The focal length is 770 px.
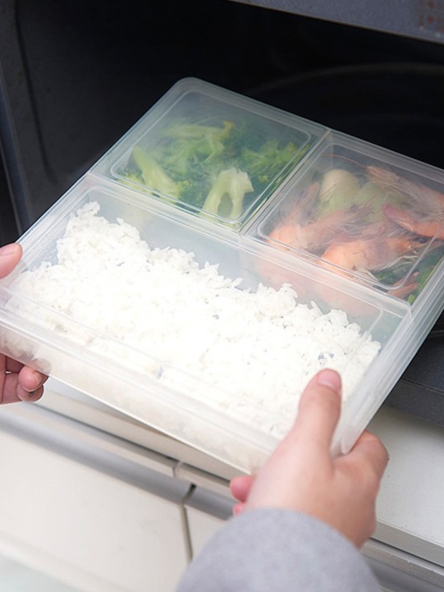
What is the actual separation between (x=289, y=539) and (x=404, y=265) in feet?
0.80

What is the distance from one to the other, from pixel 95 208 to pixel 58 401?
21 centimetres

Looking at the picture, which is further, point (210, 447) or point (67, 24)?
point (67, 24)

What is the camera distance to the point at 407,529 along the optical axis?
568 mm

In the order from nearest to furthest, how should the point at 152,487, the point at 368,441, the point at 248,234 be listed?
the point at 368,441 → the point at 248,234 → the point at 152,487

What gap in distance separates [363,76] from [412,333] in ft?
1.20

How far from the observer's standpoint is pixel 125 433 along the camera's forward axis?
0.69 metres

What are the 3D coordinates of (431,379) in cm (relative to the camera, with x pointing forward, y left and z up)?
(57, -15, -6)

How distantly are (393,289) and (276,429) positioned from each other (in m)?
0.14

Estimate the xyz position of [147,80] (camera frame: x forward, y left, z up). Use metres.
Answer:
(0.79, 0.08, 0.22)

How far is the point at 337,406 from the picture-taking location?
45cm

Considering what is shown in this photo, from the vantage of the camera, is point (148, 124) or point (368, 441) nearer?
point (368, 441)

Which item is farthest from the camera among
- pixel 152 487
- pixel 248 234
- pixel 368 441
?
pixel 152 487

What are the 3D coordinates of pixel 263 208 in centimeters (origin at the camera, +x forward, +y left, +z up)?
(60, -3, 7)

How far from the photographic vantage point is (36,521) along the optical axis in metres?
0.88

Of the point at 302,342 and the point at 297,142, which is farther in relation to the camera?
the point at 297,142

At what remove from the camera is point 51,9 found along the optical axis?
65 cm

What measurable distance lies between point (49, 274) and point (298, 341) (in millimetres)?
187

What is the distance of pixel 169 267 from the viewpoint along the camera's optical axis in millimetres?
578

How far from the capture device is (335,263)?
22.4 inches

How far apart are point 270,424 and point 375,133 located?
0.38m

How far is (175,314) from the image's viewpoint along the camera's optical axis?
1.80ft

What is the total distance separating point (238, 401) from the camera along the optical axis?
0.49m
